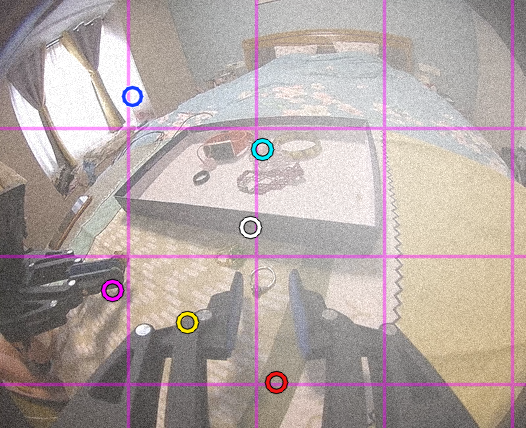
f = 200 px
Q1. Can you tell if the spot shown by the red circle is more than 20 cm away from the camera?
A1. no

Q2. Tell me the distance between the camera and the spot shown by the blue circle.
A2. 176.3 cm or so.

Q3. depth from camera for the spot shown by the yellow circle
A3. The depth is 7.2 cm.

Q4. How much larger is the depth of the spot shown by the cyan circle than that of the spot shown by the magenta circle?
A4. About 7.6 cm.

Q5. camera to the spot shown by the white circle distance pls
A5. 15.5 cm, roughly.

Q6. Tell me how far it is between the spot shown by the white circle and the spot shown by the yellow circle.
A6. Approximately 9.4 cm.

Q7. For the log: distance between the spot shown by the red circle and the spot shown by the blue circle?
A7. My estimate is 297.1 cm.

